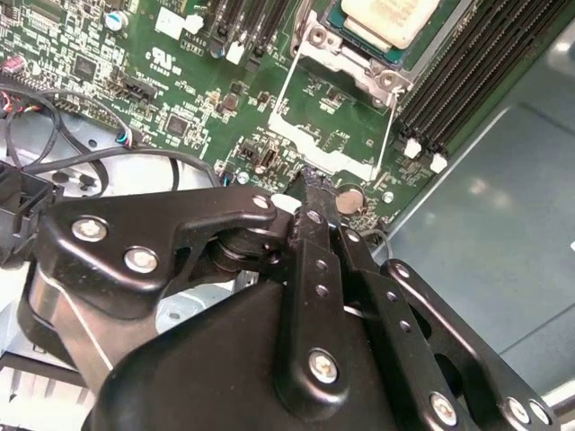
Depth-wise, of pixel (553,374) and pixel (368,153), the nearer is pixel (553,374).
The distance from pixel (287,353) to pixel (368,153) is 187 mm.
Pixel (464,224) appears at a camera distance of 200 mm.
